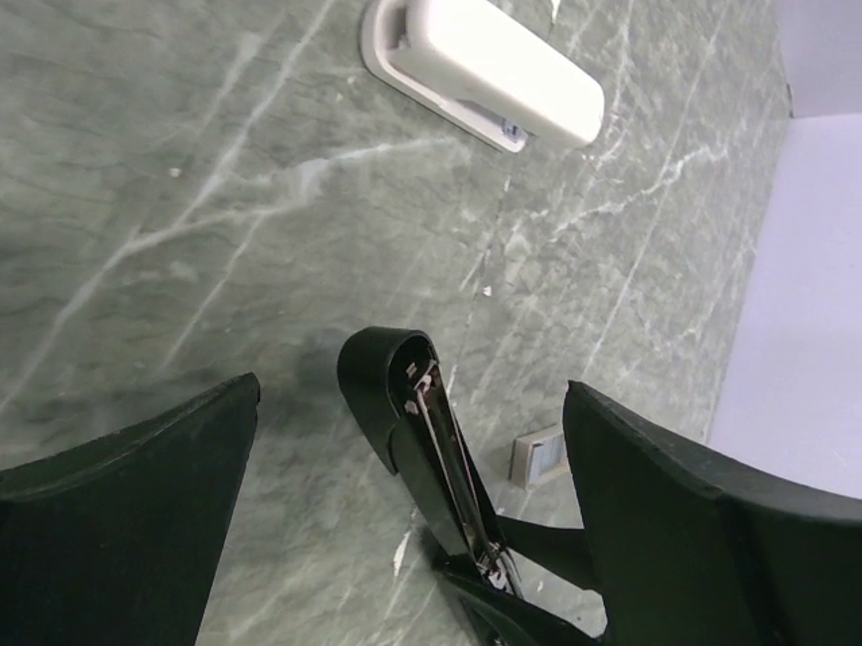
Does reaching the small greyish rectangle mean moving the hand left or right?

right

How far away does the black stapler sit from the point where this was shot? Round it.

7 inches

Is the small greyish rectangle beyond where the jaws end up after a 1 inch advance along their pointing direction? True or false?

true

